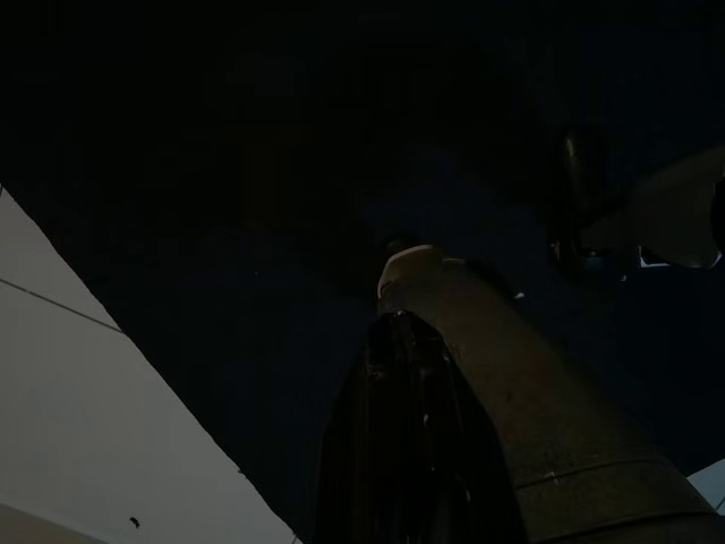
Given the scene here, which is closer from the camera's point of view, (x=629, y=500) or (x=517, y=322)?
(x=629, y=500)

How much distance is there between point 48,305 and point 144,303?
0.433ft

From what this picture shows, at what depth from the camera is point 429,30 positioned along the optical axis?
1.758ft

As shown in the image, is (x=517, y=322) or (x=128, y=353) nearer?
(x=517, y=322)

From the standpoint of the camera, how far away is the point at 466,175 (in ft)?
1.901

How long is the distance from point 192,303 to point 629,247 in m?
0.531

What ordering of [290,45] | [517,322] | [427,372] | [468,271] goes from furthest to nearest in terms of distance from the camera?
1. [290,45]
2. [468,271]
3. [517,322]
4. [427,372]

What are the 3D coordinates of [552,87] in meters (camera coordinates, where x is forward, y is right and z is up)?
(0.561, 0.236, 0.231)

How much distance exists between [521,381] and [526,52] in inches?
21.34

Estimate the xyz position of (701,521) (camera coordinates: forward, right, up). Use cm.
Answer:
(9.7, 7.3, -5.4)

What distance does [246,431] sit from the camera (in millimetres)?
670

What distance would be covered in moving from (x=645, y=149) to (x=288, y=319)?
52.1 cm

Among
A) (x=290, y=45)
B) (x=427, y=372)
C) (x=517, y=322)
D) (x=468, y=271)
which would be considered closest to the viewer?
(x=427, y=372)

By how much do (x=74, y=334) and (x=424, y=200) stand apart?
1.674 feet

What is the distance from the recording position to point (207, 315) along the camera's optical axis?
0.612 metres

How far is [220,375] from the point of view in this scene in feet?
2.101

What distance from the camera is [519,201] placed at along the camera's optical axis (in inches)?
23.23

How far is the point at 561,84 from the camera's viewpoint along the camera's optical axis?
0.560 m

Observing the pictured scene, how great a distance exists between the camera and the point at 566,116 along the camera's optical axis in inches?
22.42

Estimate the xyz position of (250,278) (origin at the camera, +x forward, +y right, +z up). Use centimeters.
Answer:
(60.1, -14.8, -0.7)

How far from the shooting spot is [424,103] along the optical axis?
1.825ft

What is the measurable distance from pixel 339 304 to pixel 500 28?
0.397 metres

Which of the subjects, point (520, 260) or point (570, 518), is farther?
point (520, 260)
